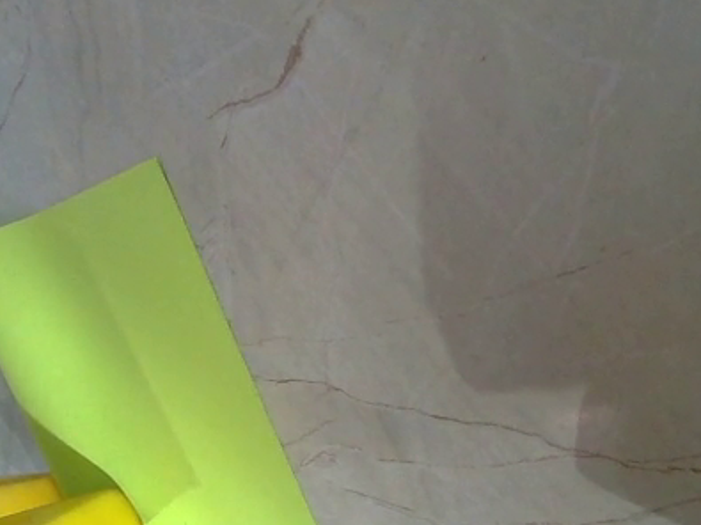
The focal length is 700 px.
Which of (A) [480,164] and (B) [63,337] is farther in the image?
(B) [63,337]

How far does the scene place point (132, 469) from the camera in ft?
0.622

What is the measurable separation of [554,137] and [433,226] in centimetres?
2.3

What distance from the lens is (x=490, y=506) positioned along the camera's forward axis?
111mm

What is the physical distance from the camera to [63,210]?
6.54 inches

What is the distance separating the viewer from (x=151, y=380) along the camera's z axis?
168mm

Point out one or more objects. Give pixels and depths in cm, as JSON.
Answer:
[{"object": "paper plane", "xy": [133, 359], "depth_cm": 17.0}]

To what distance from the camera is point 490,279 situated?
0.313 feet

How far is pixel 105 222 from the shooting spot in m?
0.156

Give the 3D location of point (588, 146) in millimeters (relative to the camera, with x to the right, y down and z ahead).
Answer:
(28, -14, 80)

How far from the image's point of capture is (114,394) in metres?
0.184

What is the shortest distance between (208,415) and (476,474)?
0.070m

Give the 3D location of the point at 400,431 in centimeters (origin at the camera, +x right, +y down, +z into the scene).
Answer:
(0.9, 2.9, 11.9)

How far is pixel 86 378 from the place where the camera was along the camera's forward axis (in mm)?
191

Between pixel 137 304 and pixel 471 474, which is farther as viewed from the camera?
pixel 137 304

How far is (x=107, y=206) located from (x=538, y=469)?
0.339ft

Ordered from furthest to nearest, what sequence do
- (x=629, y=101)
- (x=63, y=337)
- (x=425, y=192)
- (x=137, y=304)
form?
(x=63, y=337)
(x=137, y=304)
(x=425, y=192)
(x=629, y=101)

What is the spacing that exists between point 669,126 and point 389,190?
4.1cm
